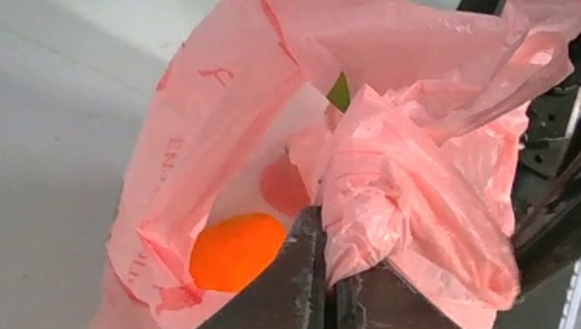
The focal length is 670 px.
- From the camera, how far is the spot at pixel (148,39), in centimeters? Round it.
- That's 47 centimeters.
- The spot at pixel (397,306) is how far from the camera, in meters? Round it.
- I'd say 0.09 meters.
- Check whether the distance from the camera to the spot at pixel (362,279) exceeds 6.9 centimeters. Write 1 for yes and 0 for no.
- 1
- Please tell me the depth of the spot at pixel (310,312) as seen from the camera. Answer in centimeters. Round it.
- 9 centimeters, roughly.
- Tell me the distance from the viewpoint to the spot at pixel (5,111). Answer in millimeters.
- That's 431 millimeters.
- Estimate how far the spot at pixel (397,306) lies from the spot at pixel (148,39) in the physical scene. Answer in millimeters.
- It comes to 410 millimeters.
